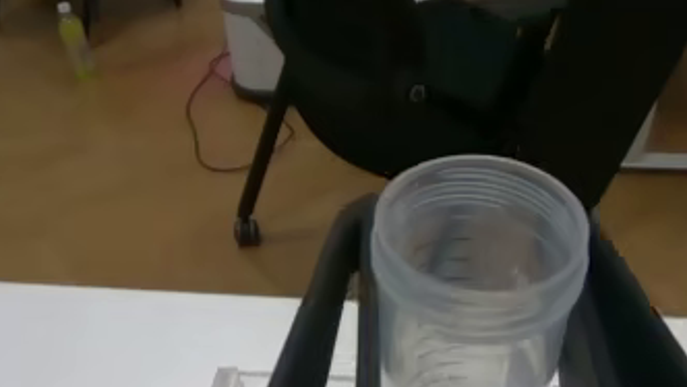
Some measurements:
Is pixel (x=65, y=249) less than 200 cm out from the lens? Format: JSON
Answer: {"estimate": true}
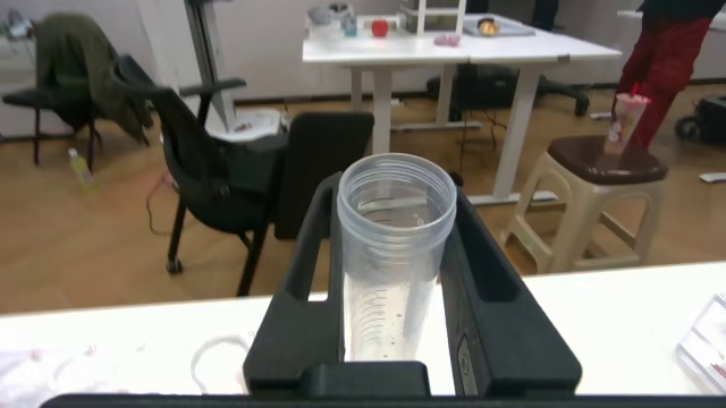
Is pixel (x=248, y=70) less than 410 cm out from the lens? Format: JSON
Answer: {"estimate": true}
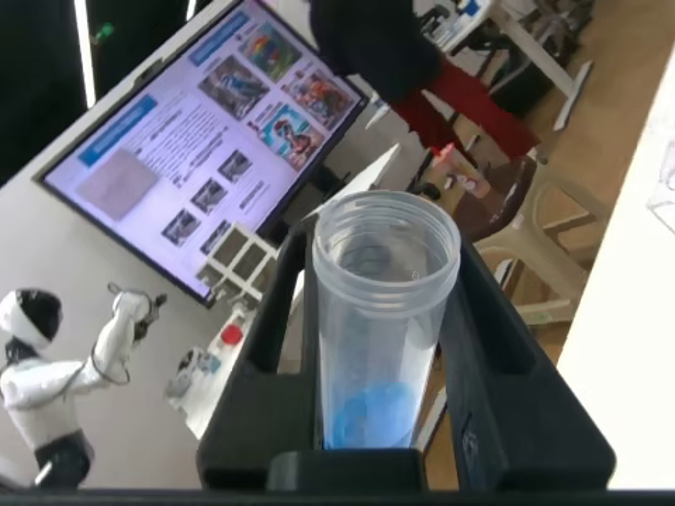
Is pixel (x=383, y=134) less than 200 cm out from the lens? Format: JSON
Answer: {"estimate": false}
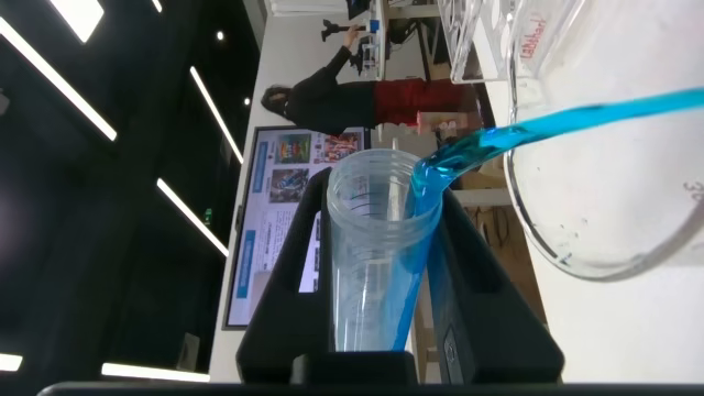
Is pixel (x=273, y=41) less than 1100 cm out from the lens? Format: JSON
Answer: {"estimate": true}
